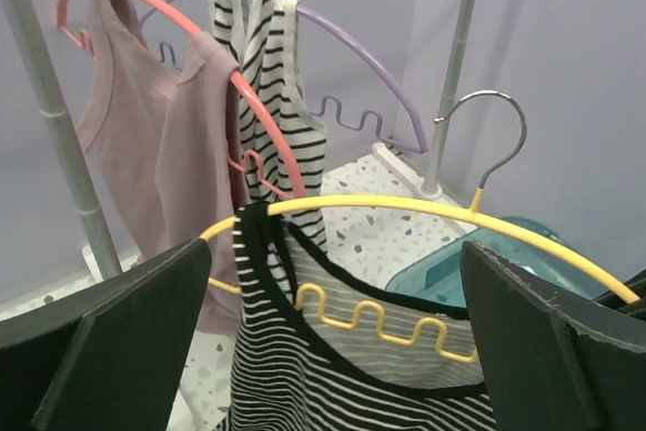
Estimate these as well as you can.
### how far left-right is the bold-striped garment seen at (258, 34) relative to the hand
left 9.5 cm

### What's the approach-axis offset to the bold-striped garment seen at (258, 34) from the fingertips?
33.5 cm

